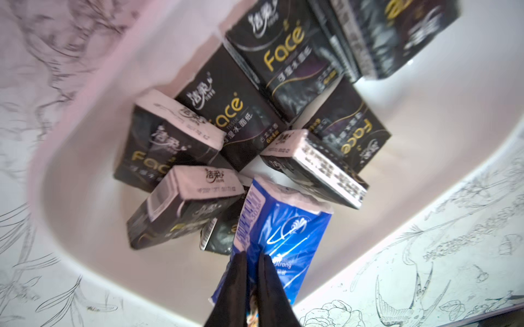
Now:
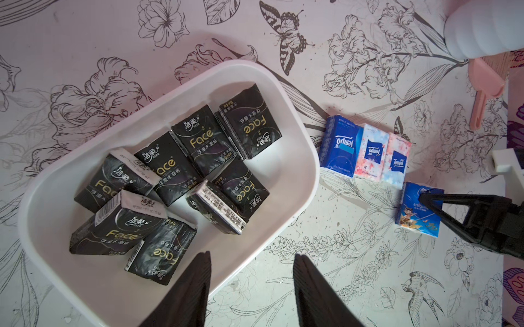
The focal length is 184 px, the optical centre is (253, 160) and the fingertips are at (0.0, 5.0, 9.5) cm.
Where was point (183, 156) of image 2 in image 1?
[253, 88]
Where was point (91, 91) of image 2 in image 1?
out of view
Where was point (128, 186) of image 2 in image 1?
[180, 156]
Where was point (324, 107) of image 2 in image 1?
out of view
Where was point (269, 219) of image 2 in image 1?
[401, 181]
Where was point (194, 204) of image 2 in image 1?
[276, 165]
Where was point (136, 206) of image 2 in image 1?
[202, 189]
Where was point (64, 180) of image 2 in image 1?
[82, 154]
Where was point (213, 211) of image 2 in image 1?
[318, 180]
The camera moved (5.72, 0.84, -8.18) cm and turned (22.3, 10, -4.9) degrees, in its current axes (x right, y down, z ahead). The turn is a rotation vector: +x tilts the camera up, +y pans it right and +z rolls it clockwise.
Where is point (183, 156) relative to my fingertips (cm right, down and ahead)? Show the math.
In image 1: (253, 88)
Lens distortion: small
Corrected for the turn = (253, 88) rotated by (-22.3, -10, 4.9) degrees = (224, 162)
Shift in x = 224 - 183 = 41 px
Pixels from centre = 224 - 253 = -29 px
Depth = (focal length × move right - pixels from centre × move ahead) / shift = (184 × 5.72 - (-29) × (-8.18)) / 41 = (1052.48 - 237.22) / 41 = 815.26 / 41 = 19.9 cm
Right of the camera = (x - centre x) × depth / focal length = (183 - 253) × 19.9 / 184 = -7.6 cm
Down from the camera = (y - centre y) × depth / focal length = (156 - 160) × 19.9 / 184 = -0.4 cm
From the fingertips = (right, down, depth) - fingertips = (-7.6, -0.4, 19.9) - (0.0, 5.0, 9.5) = (-7.6, -5.4, 10.4) cm
Between the fingers? no
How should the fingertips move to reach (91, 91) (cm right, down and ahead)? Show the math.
In image 1: out of view, so can't triangulate
Depth by eye ≈ 19.5 cm
Right of the camera ≈ -17.1 cm
Down from the camera ≈ -6.8 cm
From the fingertips = (right, down, depth) - fingertips = (-17.1, -6.8, 19.5) - (0.0, 5.0, 9.5) = (-17.1, -11.8, 10.0) cm
Between the fingers? no
